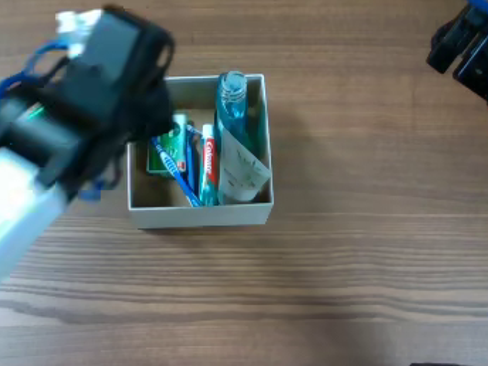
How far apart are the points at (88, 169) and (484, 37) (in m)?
0.360
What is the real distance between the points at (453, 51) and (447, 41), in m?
0.014
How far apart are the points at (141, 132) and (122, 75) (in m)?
0.133
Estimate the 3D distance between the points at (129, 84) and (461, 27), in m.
0.301
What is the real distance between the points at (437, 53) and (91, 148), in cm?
33.5
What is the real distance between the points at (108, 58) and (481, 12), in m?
0.333
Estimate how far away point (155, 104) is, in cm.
63.0
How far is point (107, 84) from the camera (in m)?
0.504
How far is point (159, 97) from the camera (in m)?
0.628
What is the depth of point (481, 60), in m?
0.566
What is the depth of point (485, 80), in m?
0.572
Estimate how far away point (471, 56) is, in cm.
56.5
